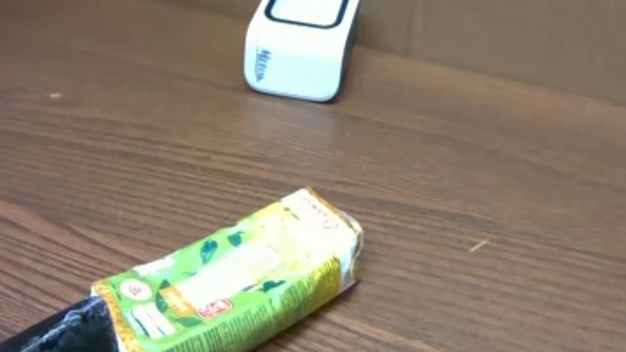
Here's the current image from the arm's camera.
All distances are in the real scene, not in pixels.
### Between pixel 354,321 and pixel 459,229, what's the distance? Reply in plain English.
Straight-line distance, pixel 354,321 to pixel 459,229: 0.109 metres.

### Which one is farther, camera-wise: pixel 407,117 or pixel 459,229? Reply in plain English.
Comparing pixel 407,117 with pixel 459,229, the object at greater depth is pixel 407,117.

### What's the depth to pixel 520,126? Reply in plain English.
The z-distance from the camera to pixel 520,126 is 0.501 metres.

